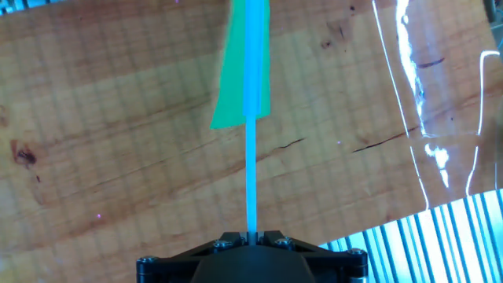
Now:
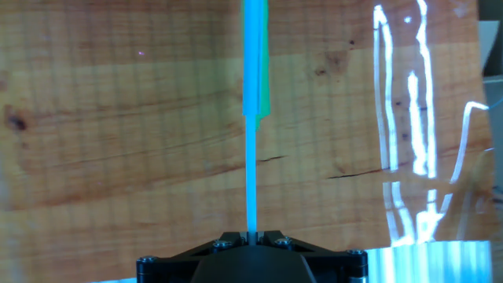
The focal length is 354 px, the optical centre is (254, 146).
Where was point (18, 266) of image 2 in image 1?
out of view
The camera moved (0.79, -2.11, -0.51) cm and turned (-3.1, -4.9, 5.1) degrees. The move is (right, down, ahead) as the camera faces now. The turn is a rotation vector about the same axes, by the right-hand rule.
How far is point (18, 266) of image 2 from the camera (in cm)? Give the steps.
In image 1: out of view, so can't triangulate
Estimated depth ≈ 73.1 cm
